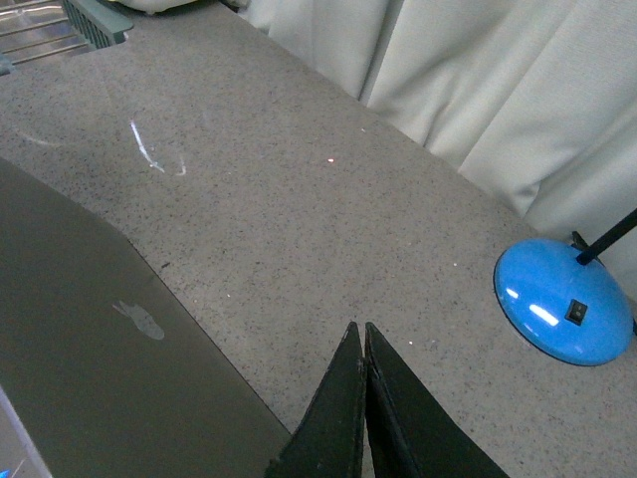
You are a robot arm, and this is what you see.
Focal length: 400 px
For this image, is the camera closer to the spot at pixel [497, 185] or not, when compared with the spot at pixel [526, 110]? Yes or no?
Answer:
No.
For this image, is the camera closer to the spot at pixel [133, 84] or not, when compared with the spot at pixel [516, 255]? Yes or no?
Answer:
No.
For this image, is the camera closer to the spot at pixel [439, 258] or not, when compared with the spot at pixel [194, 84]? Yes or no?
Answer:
Yes.
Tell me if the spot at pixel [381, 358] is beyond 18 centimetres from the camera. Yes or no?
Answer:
No.
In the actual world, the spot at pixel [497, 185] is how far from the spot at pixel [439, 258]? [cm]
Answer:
12.9 centimetres
